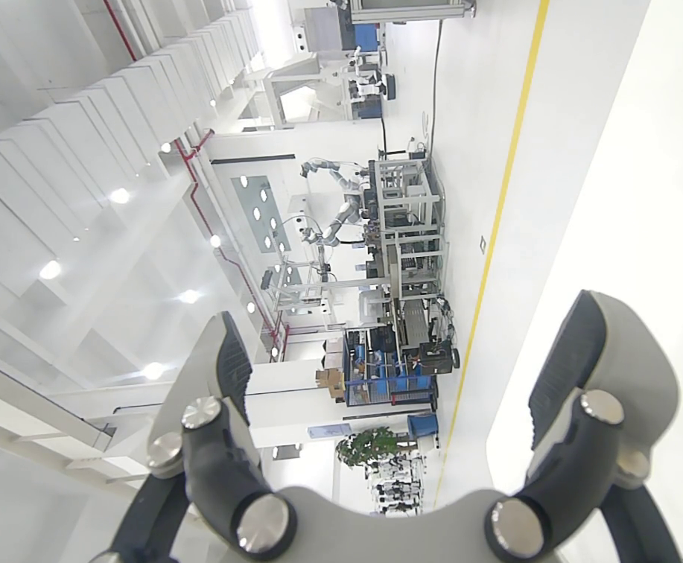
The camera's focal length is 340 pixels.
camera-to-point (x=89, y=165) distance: 3.89 m.
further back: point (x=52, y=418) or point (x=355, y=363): Point (x=355, y=363).
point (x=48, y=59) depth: 4.12 m.
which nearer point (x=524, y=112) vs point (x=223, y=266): Point (x=524, y=112).
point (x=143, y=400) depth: 5.49 m.
